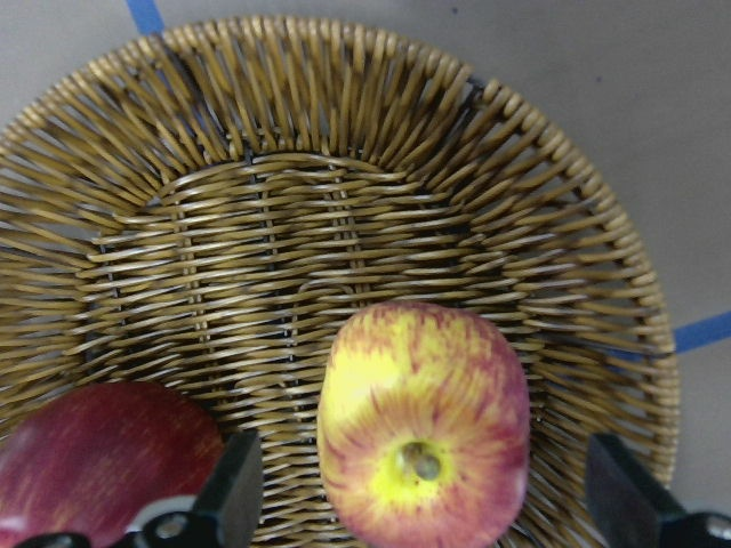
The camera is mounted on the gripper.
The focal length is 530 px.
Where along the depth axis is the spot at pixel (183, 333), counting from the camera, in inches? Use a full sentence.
The spot at pixel (183, 333) has a depth from the camera of 7.8 inches.
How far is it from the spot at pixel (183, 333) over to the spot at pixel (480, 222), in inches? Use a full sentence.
In the real scene, the spot at pixel (183, 333) and the spot at pixel (480, 222) are separated by 4.6 inches, point to point.
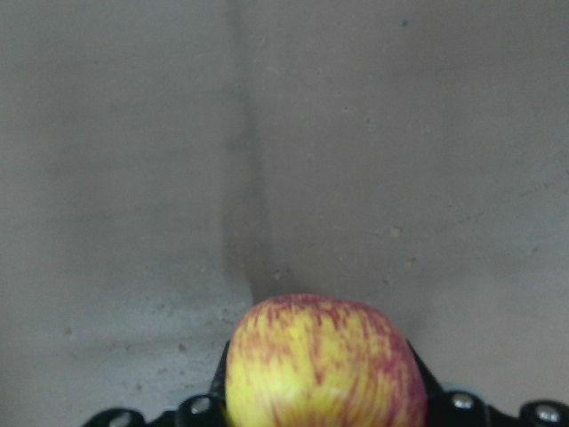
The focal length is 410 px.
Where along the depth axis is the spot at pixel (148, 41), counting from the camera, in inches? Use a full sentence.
The spot at pixel (148, 41) has a depth from the camera of 6.1 inches.
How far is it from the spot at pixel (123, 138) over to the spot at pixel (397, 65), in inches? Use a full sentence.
In the real scene, the spot at pixel (123, 138) and the spot at pixel (397, 65) are separated by 4.3 inches, point to point.
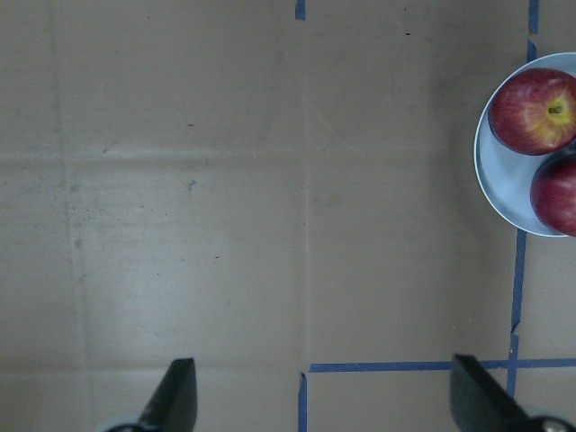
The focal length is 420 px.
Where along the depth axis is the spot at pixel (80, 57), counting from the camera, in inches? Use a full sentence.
The spot at pixel (80, 57) has a depth from the camera of 16.3 inches.
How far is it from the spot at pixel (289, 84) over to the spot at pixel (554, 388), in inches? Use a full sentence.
In the real scene, the spot at pixel (289, 84) and the spot at pixel (554, 388) are separated by 17.6 inches, point to point.
